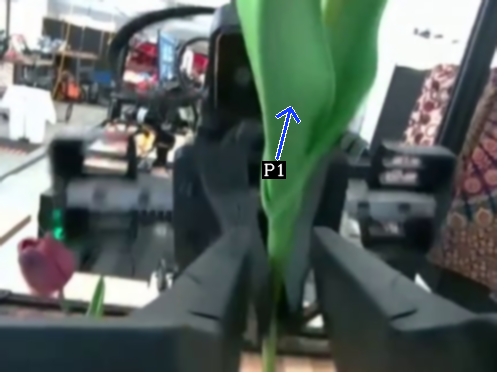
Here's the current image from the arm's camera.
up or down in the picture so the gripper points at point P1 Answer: Up
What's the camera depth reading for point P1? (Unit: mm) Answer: 82 millimeters
